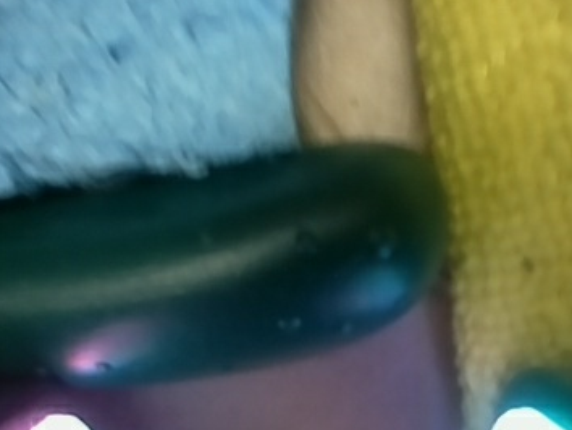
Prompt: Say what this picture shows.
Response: It is a blurry close-up of a smooth, dark green, rounded object, with a fluffy blue cloth and a yellow cloth around it.

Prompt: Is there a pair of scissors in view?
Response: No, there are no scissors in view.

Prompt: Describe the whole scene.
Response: A smooth, shiny dark green object with a rounded end reaches in from the left and fills much of the middle of the view. Behind it is a fluffy light blue cloth at the upper left, with a textured yellow cloth along the right and a strip of tan surface between them. Bright glows at the two bottom corners cast pink and teal light on the green object.

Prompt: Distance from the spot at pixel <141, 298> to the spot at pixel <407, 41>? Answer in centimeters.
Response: 5.0 cm

